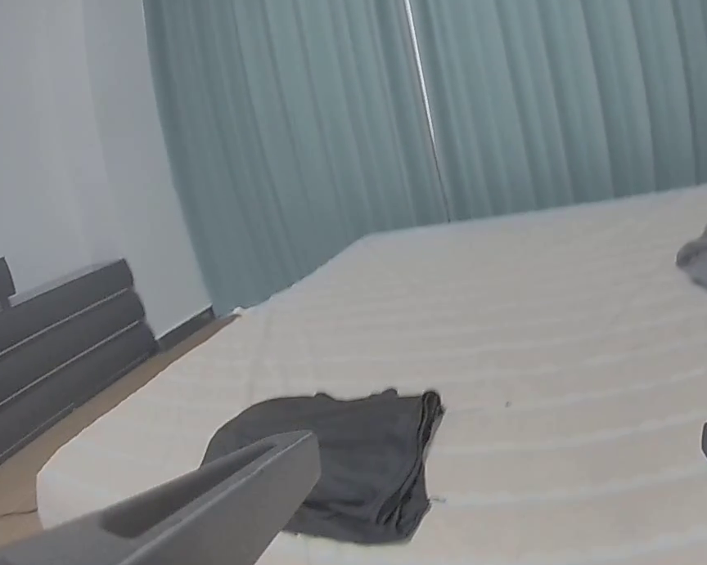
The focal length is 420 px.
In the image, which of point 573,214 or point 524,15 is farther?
point 524,15

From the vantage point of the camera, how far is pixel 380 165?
2.020 m

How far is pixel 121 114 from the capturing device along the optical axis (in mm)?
2309

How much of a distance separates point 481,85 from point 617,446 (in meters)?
1.677

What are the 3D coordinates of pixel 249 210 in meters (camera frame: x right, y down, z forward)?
(-0.600, -0.395, 2.486)

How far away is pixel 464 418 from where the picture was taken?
1.742 feet

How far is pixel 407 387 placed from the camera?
648 millimetres

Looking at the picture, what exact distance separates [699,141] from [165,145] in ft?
9.617

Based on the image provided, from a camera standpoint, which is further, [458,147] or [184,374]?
[458,147]

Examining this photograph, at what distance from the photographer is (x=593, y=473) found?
1.195ft

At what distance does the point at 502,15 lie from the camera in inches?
59.54

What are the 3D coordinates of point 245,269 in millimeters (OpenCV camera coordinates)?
(-658, -71, 2666)

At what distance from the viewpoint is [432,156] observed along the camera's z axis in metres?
1.887

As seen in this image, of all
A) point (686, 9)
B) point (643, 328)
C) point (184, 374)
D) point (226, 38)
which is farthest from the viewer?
point (226, 38)

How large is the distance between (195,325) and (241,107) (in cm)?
131.9

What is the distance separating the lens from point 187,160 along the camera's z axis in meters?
2.570

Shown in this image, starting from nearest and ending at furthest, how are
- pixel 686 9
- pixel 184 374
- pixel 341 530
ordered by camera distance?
1. pixel 341 530
2. pixel 184 374
3. pixel 686 9

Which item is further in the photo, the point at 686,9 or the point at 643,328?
the point at 686,9

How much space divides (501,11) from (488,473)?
1789 mm

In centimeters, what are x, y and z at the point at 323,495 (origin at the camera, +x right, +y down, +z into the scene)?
(-4.3, 23.4, 46.7)

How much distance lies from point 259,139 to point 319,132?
0.382 metres

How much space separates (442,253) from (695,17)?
1488 millimetres

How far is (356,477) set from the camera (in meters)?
0.481
